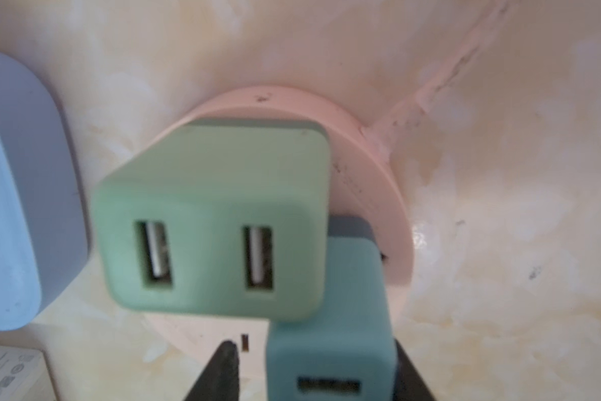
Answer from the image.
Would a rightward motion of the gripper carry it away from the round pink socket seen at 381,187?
no

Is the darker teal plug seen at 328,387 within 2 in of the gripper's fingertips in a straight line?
yes

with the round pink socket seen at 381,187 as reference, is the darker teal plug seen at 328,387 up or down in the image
down

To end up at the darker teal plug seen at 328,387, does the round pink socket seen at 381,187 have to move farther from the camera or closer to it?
closer

